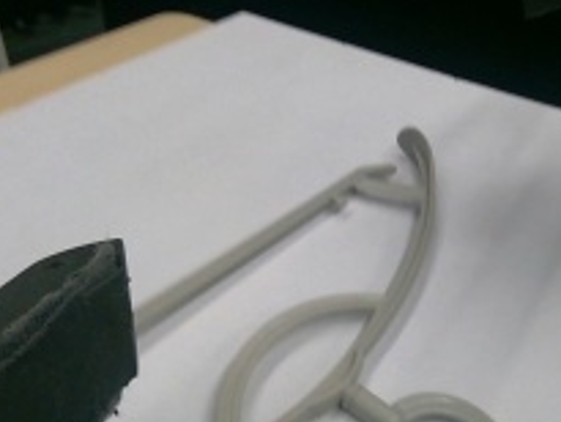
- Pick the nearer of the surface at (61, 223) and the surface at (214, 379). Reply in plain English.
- Closer: the surface at (214, 379)
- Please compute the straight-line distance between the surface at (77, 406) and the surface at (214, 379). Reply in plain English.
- My estimate is 0.219 m.
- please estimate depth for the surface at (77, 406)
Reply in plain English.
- Roughly 0.077 m from the viewpoint.
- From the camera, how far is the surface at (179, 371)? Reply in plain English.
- Roughly 0.292 m from the viewpoint.
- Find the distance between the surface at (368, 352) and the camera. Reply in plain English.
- It's about 0.298 m away.
